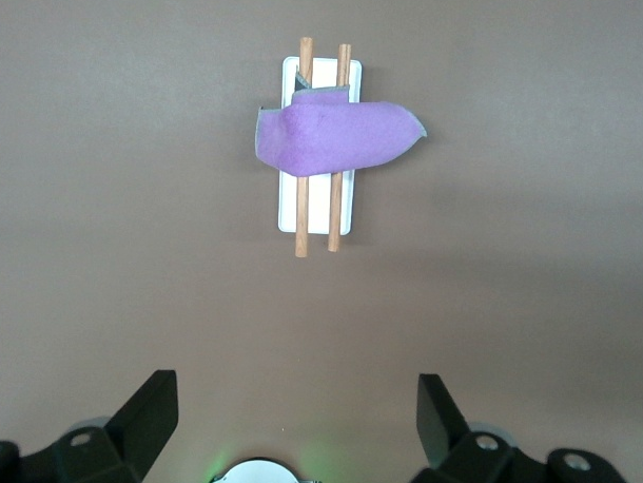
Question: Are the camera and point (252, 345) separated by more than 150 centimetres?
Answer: no

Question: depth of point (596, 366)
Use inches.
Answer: about 26.3 inches

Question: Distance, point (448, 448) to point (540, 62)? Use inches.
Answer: about 23.4 inches

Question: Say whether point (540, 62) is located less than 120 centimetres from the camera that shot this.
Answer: yes

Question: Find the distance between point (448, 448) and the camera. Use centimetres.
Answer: about 11.4 centimetres

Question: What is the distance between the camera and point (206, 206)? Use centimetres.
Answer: about 60.5 centimetres

